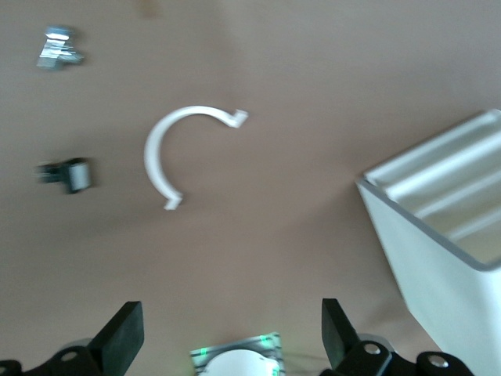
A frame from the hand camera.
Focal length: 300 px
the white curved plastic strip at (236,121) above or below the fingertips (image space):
above
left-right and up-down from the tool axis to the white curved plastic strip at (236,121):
left 0.6 in, up 5.7 in
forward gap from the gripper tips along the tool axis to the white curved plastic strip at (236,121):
12.5 in
